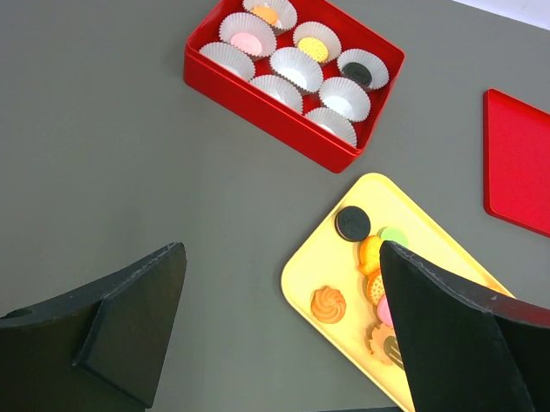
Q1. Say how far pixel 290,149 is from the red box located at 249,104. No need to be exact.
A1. 8 centimeters

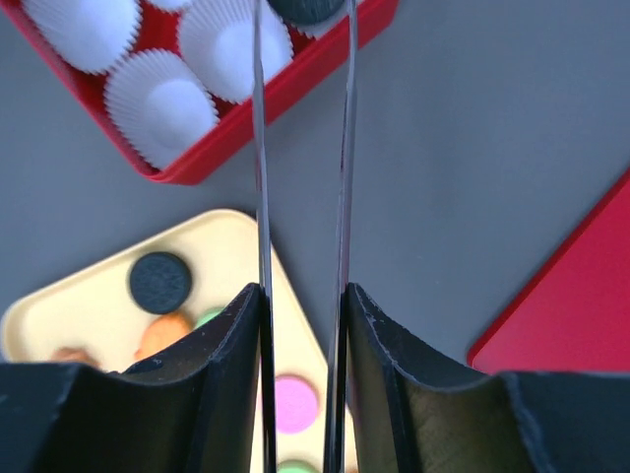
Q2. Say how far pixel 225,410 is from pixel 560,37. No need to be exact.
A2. 32 centimeters

